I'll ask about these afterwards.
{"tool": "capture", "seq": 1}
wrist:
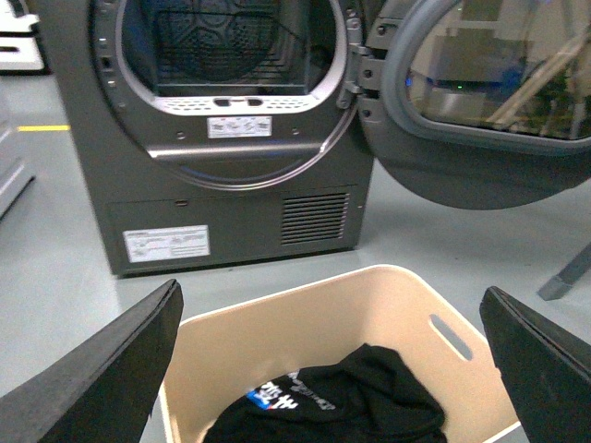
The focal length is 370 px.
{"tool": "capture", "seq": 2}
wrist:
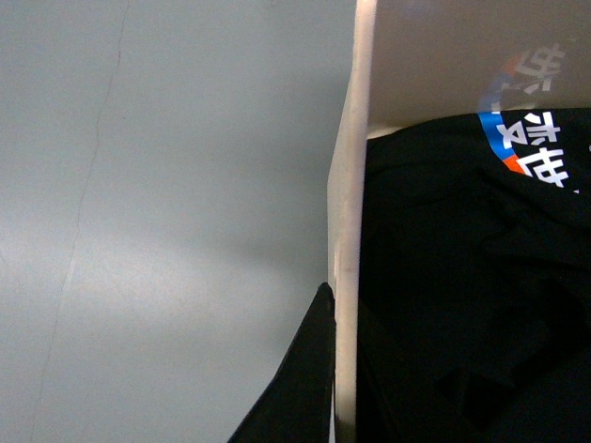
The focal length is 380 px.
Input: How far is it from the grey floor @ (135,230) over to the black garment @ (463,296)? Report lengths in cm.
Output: 27.0 centimeters.
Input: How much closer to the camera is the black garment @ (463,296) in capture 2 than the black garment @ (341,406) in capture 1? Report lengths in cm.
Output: 25.3 centimeters.
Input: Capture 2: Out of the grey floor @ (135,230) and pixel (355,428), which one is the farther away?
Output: The grey floor @ (135,230).
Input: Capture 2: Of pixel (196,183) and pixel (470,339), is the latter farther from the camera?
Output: No.
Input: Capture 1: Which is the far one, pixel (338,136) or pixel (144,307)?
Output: Pixel (338,136).
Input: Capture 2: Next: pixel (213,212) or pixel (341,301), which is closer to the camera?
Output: Pixel (341,301).
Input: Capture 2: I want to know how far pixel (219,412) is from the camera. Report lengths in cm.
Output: 30.9 centimeters.
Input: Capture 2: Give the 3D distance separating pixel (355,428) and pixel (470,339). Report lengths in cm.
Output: 19.4 centimeters.
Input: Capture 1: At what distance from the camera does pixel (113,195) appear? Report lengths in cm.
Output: 75.0 centimeters.
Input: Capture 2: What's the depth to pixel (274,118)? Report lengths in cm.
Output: 34.6 centimeters.
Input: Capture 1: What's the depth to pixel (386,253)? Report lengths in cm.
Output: 101.3 centimeters.
